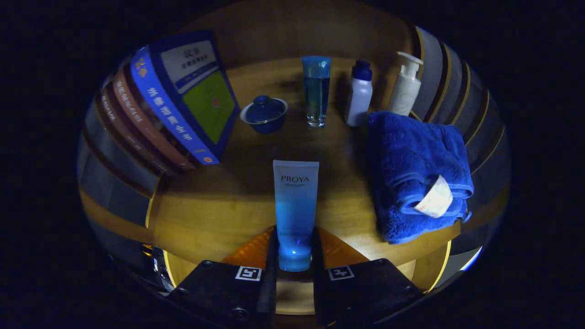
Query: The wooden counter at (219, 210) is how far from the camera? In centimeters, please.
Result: About 18.1 centimetres
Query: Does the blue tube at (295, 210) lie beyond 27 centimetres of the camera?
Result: Nope
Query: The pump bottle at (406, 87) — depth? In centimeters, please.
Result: About 15.0 centimetres
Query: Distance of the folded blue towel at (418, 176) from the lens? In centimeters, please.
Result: About 10.3 centimetres
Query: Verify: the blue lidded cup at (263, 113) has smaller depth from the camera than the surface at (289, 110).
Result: Yep
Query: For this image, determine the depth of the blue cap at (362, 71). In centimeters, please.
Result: About 14.7 centimetres
